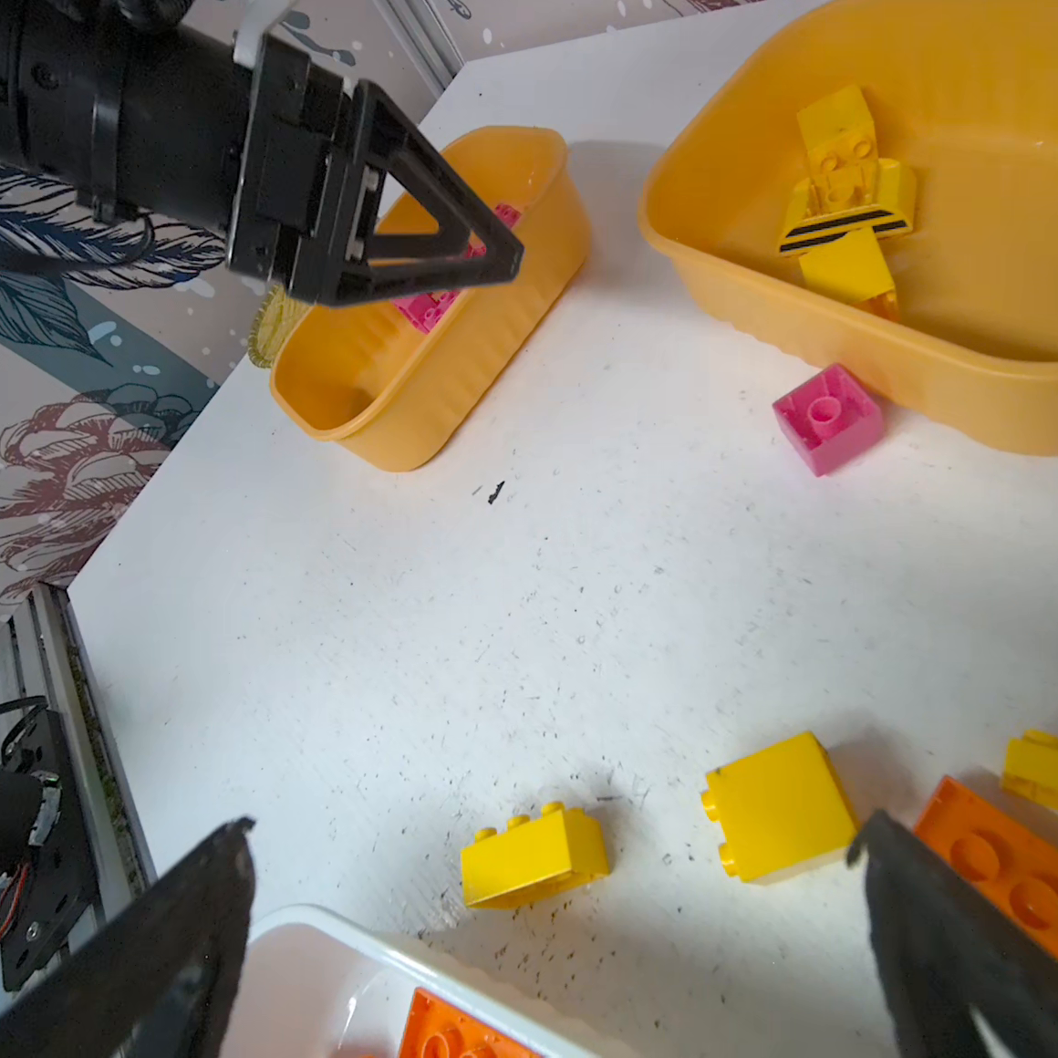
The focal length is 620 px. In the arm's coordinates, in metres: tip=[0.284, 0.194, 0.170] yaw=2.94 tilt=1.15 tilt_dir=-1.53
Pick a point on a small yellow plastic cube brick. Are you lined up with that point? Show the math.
Small yellow plastic cube brick: pixel (778, 804)
Going straight down, the gripper lands at: (783, 914)
Offset right in the image ≈ 0.011 m
Offset up in the image ≈ 0.026 m
Image right, in the arm's axes = (cos(yaw), sin(yaw)) = (cos(2.94), sin(2.94)) = (-0.980, 0.200)
Image up, in the arm's axes = (-sin(yaw), cos(yaw)) = (-0.200, -0.980)
Move = offset right × image right + offset up × image up = 0.011 × (-0.980, 0.200) + 0.026 × (-0.200, -0.980) = (-0.016, -0.023) m
New position = tip + move = (0.284, 0.194) + (-0.016, -0.023) = (0.268, 0.171) m
Distance to move = √((-0.016)² + (-0.023)²) = 0.028 m
Lined up (within 0.02 m)? 0.028 ≥ 0.02, so no
